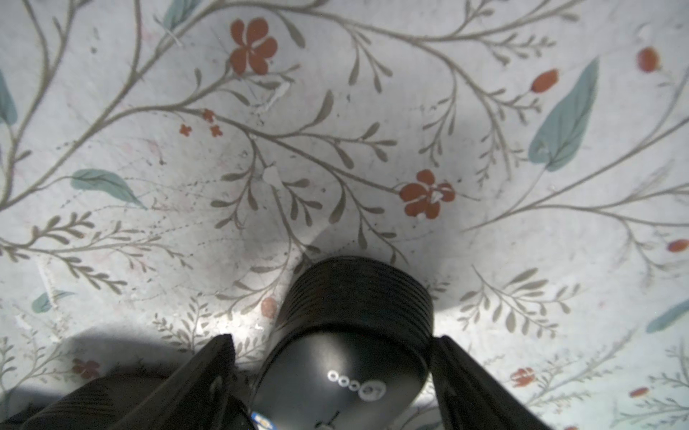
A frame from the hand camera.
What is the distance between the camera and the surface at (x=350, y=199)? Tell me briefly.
93 millimetres or so.
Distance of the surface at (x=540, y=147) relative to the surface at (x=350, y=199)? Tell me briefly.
That's roughly 70 millimetres.
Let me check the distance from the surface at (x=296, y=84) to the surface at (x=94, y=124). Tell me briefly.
They're about 74 millimetres apart.
